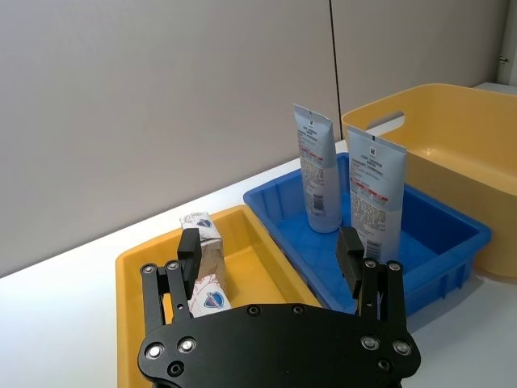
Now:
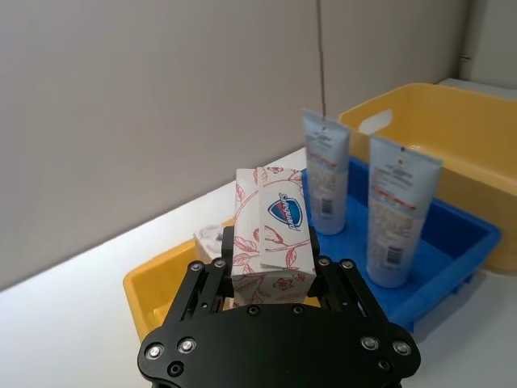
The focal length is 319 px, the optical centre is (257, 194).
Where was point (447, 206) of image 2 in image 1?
[439, 205]
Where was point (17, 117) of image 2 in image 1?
[42, 110]
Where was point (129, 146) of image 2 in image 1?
[141, 141]
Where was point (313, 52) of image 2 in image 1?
[326, 54]
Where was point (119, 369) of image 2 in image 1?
[106, 341]
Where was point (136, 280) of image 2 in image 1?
[127, 261]
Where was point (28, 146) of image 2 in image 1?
[51, 136]
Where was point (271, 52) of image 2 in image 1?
[280, 54]
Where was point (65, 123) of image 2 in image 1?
[82, 117]
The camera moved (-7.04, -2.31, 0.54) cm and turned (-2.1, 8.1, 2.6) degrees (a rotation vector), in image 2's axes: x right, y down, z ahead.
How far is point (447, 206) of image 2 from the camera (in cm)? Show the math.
In image 1: (439, 205)
Lens distortion: small
Corrected for the turn = (439, 205) rotated by (2.1, -8.1, -2.6) degrees = (383, 186)
Shift in x = 383 − 447 = -64 px
Pixels from centre = 383 − 257 = 126 px
Depth = (focal length × move right − pixels from centre × move ahead) ÷ shift = (319 × (-7.04) − 126 × 0.54) ÷ (-64) = (-2245.76 − 68.04) ÷ (-64) = -2313.8 ÷ (-64) = 36.2 cm
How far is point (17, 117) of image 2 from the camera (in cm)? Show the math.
In image 1: (42, 110)
Lens distortion: small
Corrected for the turn = (42, 110) rotated by (2.1, -8.1, -2.6) degrees = (-39, 99)
Shift in x = -39 − 17 = -56 px
Pixels from centre = -39 − 257 = -296 px
Depth = (focal length × move right − pixels from centre × move ahead) ÷ shift = (319 × (-7.04) − (-296) × 0.54) ÷ (-56) = (-2245.76 − (-159.84)) ÷ (-56) = -2085.92 ÷ (-56) = 37.2 cm
